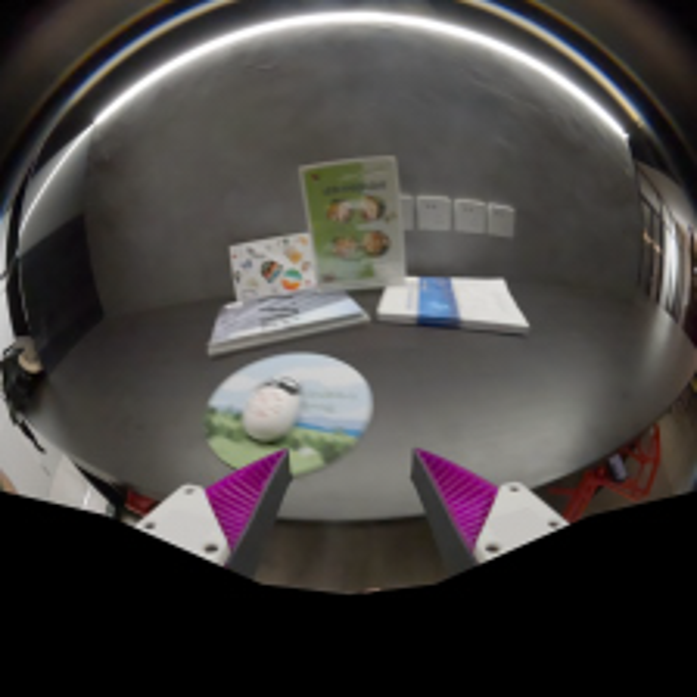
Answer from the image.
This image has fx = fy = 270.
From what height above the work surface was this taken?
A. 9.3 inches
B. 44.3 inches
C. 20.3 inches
A.
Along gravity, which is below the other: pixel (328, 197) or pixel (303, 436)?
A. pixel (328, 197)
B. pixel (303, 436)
B.
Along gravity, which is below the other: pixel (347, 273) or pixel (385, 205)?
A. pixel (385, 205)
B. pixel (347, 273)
B.
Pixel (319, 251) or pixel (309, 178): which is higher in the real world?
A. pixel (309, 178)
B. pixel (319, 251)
A.
